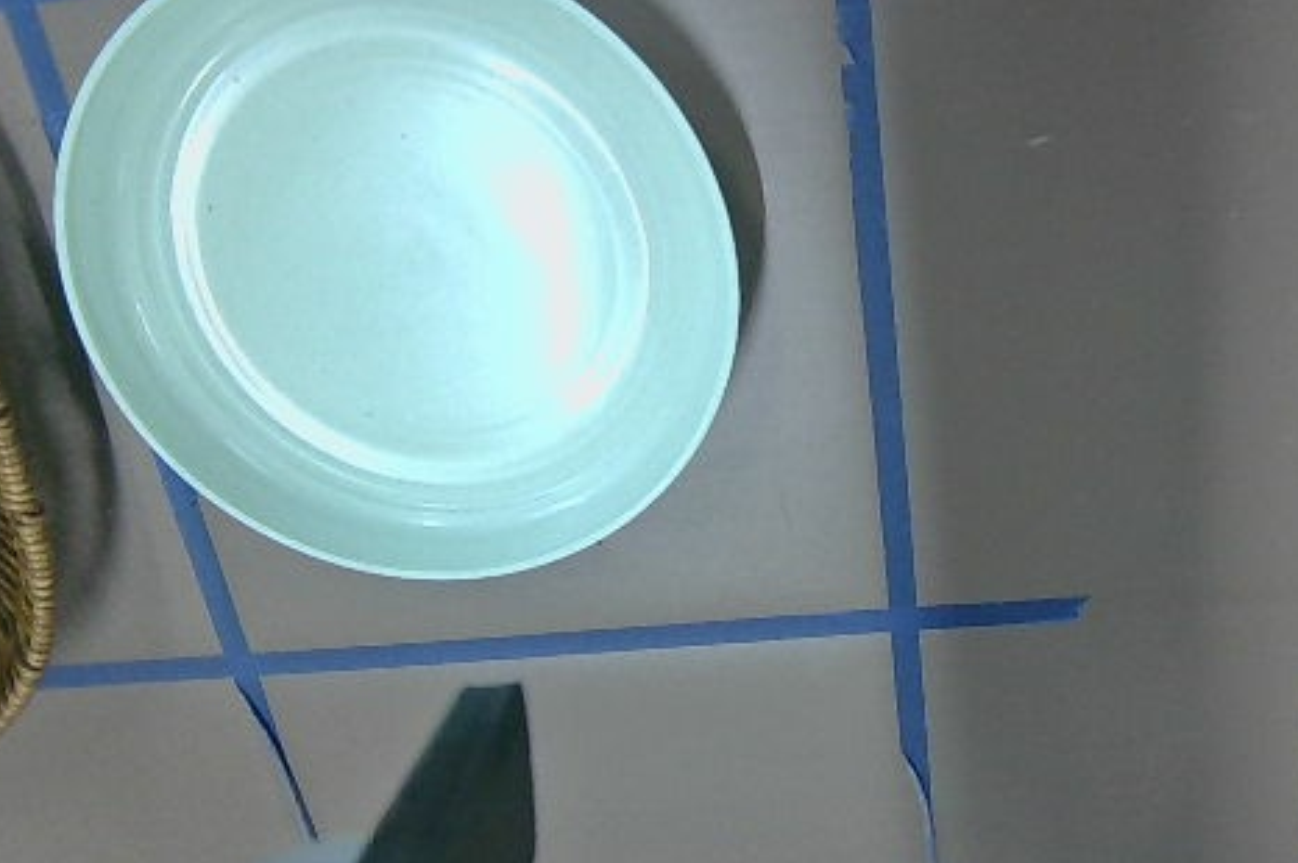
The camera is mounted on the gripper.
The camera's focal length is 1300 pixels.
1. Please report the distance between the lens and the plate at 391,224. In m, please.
Looks like 0.386 m.
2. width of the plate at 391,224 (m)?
Looks like 0.194 m.
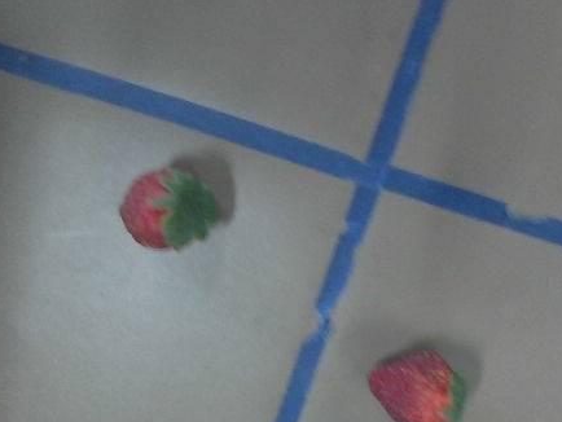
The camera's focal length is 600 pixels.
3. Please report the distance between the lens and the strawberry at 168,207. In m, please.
Looks like 0.209 m.
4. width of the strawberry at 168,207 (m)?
Looks like 0.032 m.
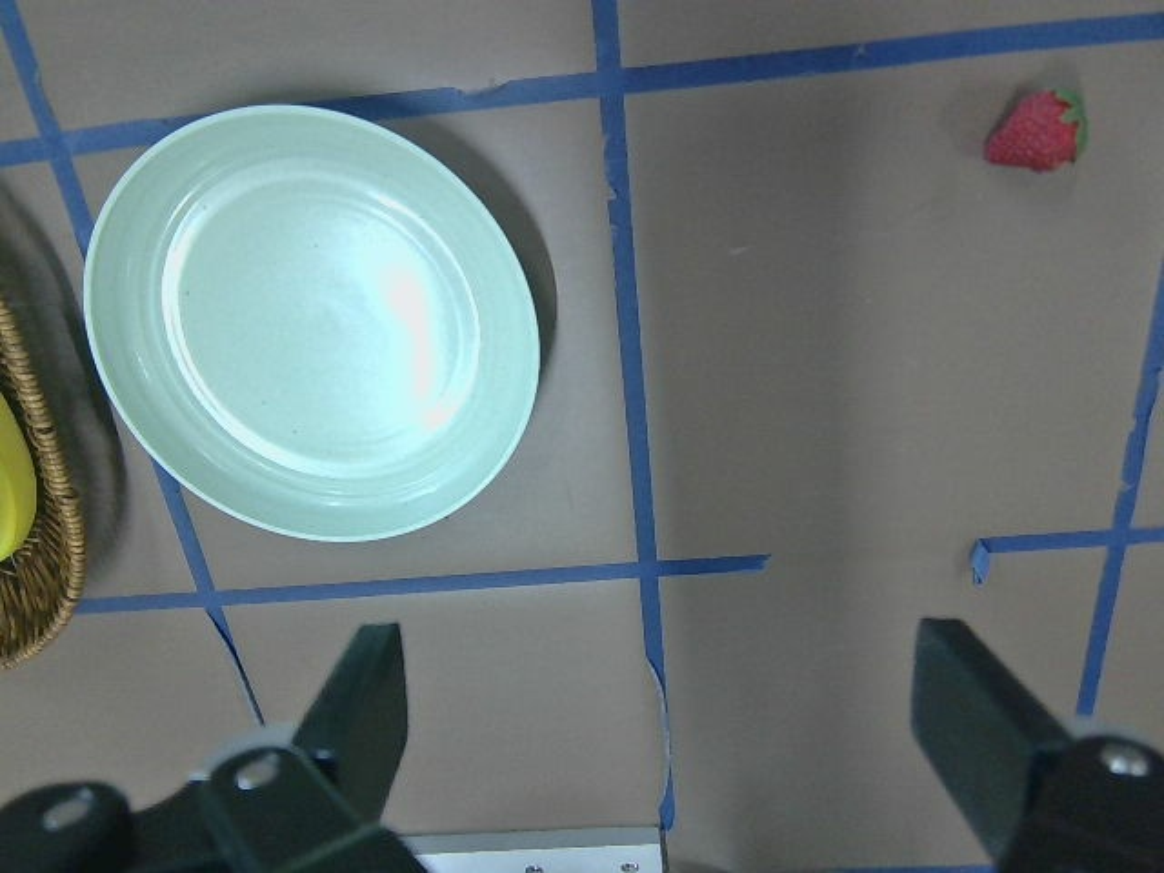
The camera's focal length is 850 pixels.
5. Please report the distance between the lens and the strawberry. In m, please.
Looks like 0.321 m.
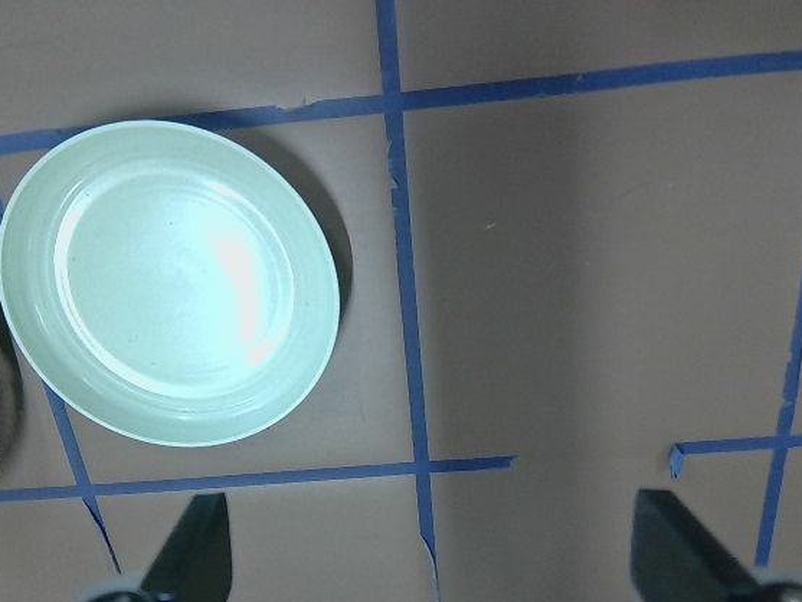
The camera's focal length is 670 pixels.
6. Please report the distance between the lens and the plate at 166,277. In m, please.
Looks like 0.400 m.
